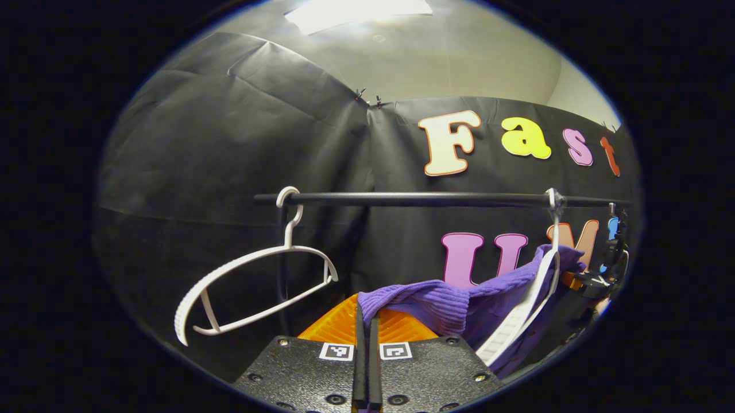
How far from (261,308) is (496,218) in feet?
2.42

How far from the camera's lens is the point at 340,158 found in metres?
0.62

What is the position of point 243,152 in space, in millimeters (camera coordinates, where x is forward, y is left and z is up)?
(306, 261, 140)

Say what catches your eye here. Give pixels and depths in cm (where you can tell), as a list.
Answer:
- black rail [413,199]: 18.6 cm
- purple ribbed knit garment [454,301]
- empty white hanger [253,292]

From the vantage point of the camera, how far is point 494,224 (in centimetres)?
51.2

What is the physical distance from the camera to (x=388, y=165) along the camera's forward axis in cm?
75.7

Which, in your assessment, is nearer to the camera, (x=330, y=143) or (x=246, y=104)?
(x=246, y=104)

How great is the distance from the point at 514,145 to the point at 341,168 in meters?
0.68

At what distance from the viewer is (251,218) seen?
32.0 centimetres

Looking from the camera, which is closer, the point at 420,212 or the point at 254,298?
the point at 254,298

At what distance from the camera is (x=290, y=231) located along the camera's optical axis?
22.8 cm

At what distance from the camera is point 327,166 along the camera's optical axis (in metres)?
0.56

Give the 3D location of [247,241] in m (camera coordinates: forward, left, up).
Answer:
(0.305, 0.239, -0.069)

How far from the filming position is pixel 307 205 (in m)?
0.22

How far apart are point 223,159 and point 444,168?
2.250 ft

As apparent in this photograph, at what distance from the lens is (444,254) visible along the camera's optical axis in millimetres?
580

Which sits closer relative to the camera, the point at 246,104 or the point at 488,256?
the point at 246,104

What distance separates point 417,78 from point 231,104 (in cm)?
99.9
